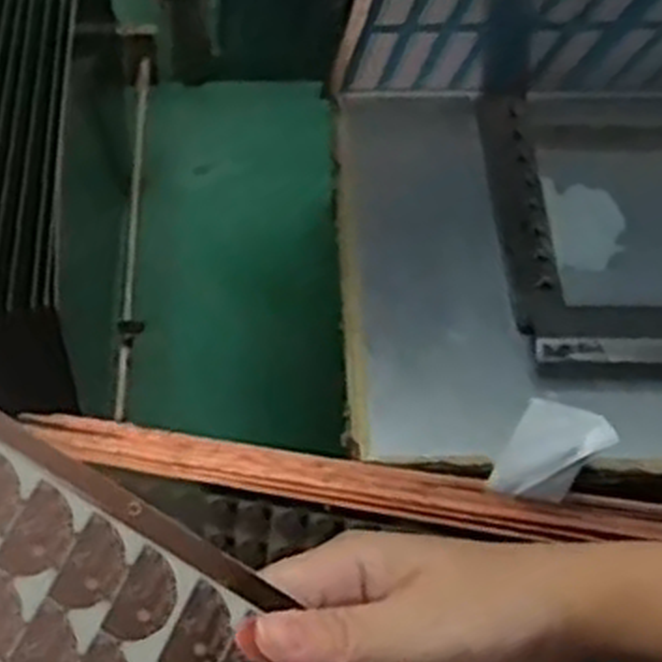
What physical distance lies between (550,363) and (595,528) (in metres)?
0.095

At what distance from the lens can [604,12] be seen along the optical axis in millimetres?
618

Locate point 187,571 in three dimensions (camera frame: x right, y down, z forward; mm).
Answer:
(-47, 79, 340)

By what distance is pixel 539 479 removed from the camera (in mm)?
575

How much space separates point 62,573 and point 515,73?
517mm

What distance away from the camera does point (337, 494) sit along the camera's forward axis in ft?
1.904

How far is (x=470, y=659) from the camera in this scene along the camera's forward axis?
353mm

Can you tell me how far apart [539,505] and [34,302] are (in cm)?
39.7

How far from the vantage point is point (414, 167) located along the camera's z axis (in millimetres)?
734

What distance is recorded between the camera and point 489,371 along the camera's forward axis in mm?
661

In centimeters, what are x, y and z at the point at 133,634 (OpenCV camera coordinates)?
(-6.2, 9.7, 32.4)

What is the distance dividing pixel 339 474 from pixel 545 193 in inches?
9.95

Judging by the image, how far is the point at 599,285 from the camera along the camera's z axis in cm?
68.5

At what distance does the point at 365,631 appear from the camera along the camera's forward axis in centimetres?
34.0

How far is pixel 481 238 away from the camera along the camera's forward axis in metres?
0.714

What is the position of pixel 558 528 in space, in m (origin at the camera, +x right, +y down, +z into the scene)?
(0.120, 0.107, 0.583)
